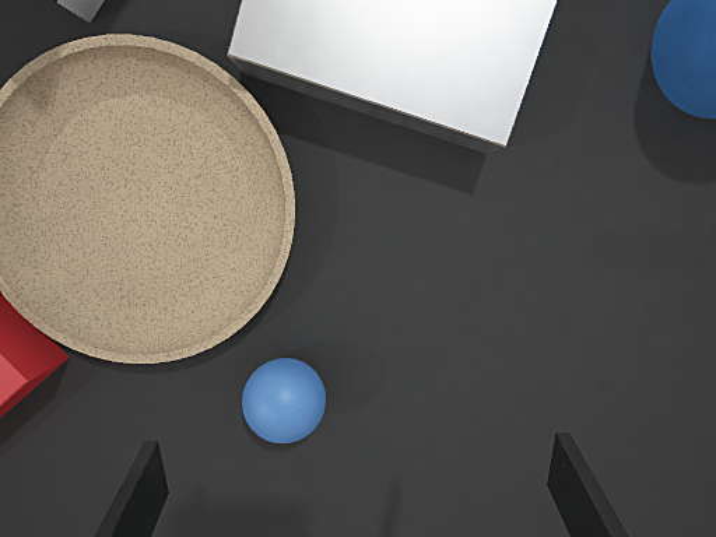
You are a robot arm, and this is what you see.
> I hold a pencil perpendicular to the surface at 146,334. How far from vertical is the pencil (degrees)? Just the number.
39
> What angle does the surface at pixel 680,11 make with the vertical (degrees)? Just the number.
1
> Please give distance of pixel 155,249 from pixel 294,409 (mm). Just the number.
112
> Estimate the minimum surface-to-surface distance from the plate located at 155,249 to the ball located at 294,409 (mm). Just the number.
22
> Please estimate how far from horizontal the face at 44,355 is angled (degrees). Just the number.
90
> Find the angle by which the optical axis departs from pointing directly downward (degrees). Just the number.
9
